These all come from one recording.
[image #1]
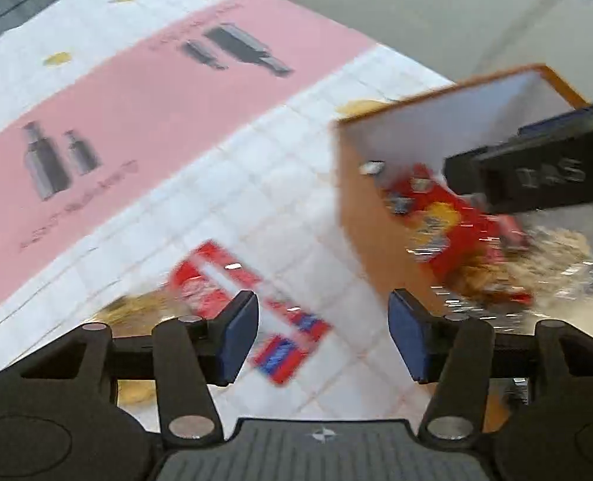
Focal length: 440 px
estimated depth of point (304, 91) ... 0.497 m
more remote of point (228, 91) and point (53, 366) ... Point (228, 91)
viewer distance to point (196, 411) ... 0.069 m
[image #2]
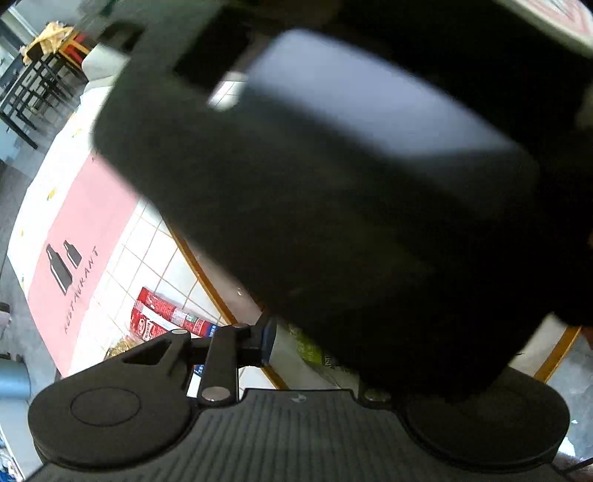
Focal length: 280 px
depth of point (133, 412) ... 0.047 m
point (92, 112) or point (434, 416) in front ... Point (434, 416)
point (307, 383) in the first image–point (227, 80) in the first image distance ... 0.379 m
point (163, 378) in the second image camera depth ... 0.062 m
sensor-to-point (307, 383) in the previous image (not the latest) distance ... 0.326 m
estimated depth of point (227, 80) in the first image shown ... 0.523 m
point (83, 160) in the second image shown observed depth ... 0.464 m
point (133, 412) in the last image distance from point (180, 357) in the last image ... 0.033 m
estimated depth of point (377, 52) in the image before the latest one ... 0.525 m
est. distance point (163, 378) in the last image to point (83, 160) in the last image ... 0.648 m
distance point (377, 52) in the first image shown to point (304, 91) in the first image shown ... 0.121 m
